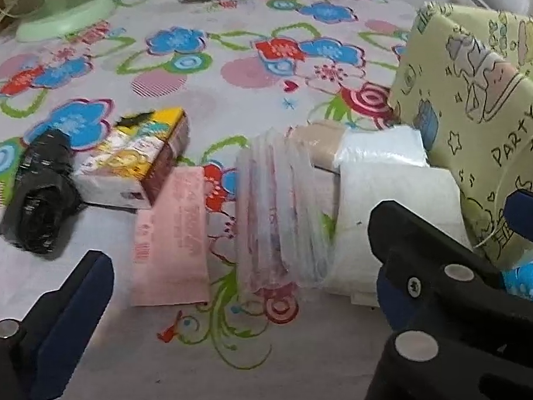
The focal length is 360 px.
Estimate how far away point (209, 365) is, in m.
0.140
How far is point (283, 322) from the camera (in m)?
0.155
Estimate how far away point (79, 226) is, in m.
0.200
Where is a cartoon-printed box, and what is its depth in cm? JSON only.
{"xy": [127, 171], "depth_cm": 18.9}
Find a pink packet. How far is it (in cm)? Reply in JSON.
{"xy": [169, 255], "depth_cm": 17.5}
